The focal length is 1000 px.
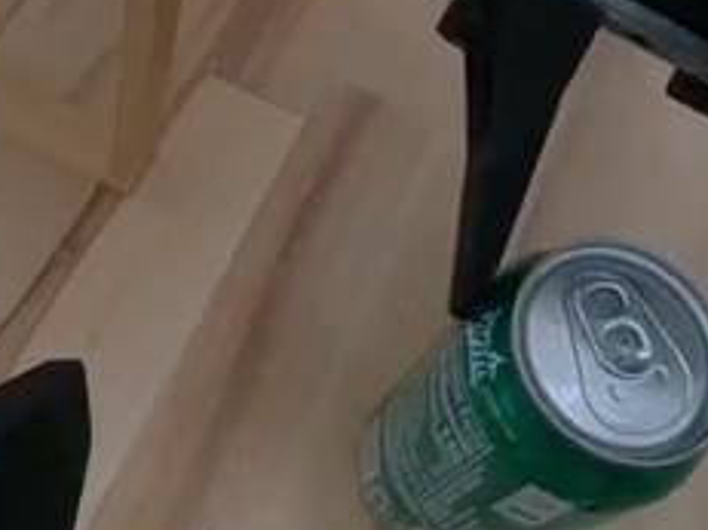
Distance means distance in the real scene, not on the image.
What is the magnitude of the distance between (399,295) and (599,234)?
0.293 ft

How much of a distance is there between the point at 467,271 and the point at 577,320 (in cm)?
2.7

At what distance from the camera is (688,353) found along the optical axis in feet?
0.75

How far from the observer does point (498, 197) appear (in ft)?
0.74

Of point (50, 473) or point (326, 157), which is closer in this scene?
point (50, 473)

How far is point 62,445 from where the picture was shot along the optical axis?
0.10 meters

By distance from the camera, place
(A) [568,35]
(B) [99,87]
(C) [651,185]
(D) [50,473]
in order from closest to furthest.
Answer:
(D) [50,473], (A) [568,35], (B) [99,87], (C) [651,185]

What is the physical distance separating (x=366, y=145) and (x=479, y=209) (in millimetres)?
157

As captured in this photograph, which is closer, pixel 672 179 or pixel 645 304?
pixel 645 304

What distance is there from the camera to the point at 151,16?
260 millimetres

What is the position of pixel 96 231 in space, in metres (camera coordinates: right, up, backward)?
(-0.087, 0.012, -0.336)

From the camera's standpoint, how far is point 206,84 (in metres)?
0.37

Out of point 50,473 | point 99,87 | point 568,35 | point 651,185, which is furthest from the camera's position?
point 651,185

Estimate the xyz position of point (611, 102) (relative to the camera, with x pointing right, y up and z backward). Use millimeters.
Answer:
(109, 69, -420)

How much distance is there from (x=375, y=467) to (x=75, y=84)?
176 millimetres

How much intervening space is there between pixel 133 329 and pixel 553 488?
160 mm

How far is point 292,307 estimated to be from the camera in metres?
0.34

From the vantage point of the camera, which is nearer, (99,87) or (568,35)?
(568,35)

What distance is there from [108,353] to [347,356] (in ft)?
0.26

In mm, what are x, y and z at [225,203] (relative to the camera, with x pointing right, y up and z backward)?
(-46, 22, -353)

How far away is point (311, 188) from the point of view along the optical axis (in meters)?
0.36

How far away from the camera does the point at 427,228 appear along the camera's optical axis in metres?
0.37

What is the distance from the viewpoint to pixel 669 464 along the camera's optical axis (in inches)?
8.52
